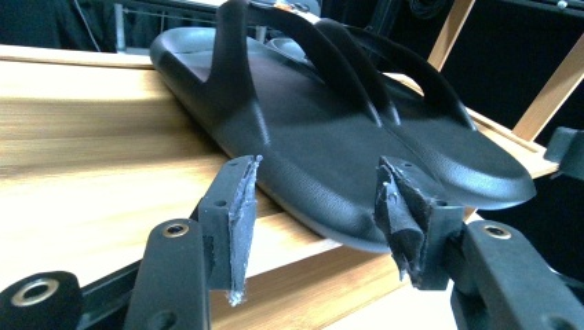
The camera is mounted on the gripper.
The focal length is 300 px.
Point [159, 21] has a depth from the camera of 180.8 cm.
Point [394, 285] has a depth from the camera of 35.4 cm.
Point [332, 44] has a depth from the camera of 21.1 cm.
Point [577, 204] has a depth from the camera of 81.2 cm.
Point [336, 264] has a depth from the camera of 35.9 cm.
